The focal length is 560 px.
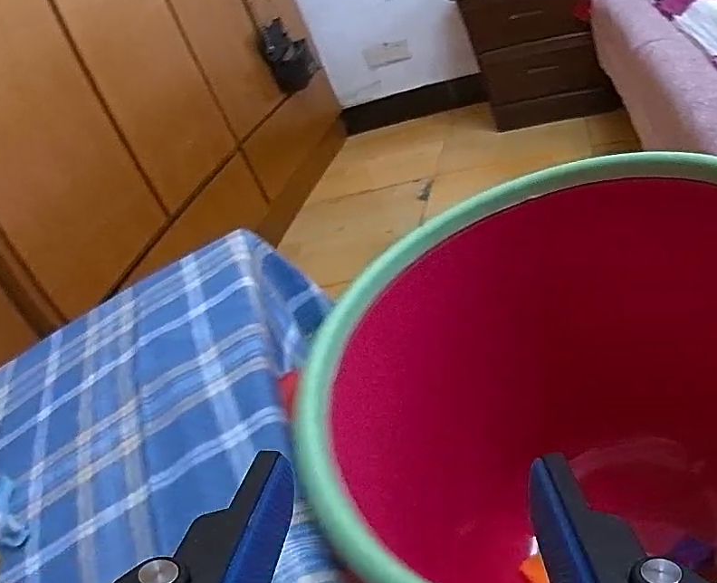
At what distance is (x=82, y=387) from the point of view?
38.6 cm

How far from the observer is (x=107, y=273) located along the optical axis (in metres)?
1.079

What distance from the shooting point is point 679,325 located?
290mm

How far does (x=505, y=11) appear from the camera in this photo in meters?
1.539

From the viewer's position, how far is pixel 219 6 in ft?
5.011

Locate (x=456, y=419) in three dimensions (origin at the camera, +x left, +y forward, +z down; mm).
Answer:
(-59, 330, 78)

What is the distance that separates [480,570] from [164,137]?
123.5 centimetres

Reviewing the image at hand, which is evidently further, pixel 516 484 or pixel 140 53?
pixel 140 53

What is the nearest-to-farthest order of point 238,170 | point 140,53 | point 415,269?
point 415,269
point 140,53
point 238,170

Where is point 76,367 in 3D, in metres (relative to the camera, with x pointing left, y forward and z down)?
(0.234, 0.418, 0.059)

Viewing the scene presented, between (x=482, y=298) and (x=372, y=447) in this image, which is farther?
(x=482, y=298)

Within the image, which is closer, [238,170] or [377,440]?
[377,440]

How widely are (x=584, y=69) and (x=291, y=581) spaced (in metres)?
1.772

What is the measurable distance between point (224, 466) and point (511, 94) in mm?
1714

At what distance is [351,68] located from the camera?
2146mm

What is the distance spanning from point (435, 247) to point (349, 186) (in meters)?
1.645

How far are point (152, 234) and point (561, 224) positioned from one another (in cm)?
109.5

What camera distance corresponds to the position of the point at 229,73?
1.552 m

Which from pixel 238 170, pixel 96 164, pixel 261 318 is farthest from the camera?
pixel 238 170

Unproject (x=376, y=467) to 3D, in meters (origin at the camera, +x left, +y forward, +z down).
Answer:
(-0.007, 0.255, 0.083)

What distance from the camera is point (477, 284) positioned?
31.0cm

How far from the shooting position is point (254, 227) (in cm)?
159.4

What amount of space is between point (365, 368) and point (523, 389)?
0.134m
